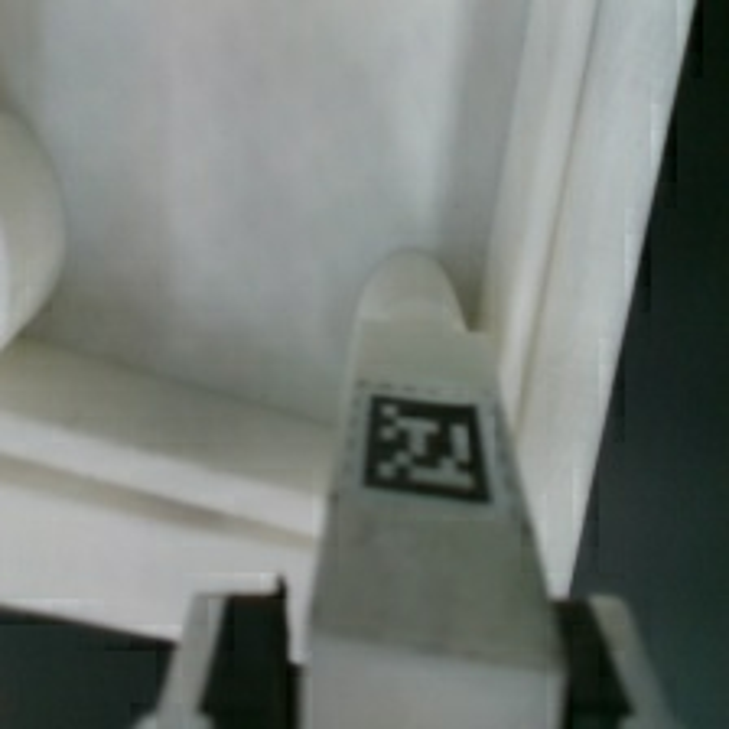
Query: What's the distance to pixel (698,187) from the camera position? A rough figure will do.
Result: That's 15 centimetres.
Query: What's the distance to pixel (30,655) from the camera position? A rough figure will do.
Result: That's 17 centimetres.
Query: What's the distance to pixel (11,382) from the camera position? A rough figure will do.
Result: That's 14 centimetres.
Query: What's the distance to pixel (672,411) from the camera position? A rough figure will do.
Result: That's 16 centimetres.
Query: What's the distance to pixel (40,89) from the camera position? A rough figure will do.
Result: That's 14 centimetres.
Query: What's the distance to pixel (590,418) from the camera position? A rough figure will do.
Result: That's 13 centimetres.
